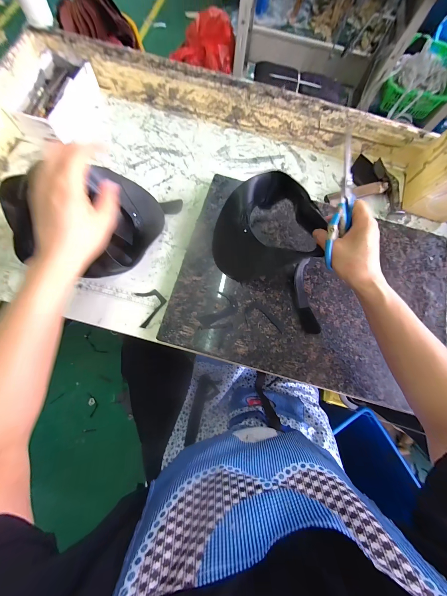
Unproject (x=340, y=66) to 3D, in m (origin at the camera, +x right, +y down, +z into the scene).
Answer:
(0.782, -1.544, 1.514)

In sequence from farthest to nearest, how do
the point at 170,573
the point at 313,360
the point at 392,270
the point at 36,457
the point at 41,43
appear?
the point at 36,457 > the point at 41,43 > the point at 392,270 > the point at 313,360 > the point at 170,573

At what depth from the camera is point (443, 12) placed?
5.153 feet

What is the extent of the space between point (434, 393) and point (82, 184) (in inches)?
18.29

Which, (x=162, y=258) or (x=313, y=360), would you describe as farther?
(x=162, y=258)

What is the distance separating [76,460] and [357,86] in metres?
2.886

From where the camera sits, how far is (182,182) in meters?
0.494

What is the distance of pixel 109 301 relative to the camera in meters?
0.410

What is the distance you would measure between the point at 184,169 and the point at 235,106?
7.72 inches

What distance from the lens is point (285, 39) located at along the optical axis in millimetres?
1668

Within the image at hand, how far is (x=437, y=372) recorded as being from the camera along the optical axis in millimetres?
266

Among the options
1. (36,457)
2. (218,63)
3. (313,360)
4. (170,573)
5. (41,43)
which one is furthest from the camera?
(218,63)

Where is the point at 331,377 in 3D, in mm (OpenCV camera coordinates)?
(179, 132, 375)

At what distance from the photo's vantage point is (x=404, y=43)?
1218 millimetres

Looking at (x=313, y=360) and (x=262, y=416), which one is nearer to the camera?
(x=313, y=360)

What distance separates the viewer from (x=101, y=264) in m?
0.373

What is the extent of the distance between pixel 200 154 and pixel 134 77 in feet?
0.779

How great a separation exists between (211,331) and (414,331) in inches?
10.86

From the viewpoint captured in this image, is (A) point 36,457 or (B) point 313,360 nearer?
(B) point 313,360

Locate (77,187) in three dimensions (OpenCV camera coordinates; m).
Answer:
(-0.152, -0.115, 0.236)

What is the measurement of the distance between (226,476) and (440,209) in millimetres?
623

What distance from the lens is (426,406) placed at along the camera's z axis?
28.1 centimetres

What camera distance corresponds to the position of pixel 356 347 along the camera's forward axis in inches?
15.47
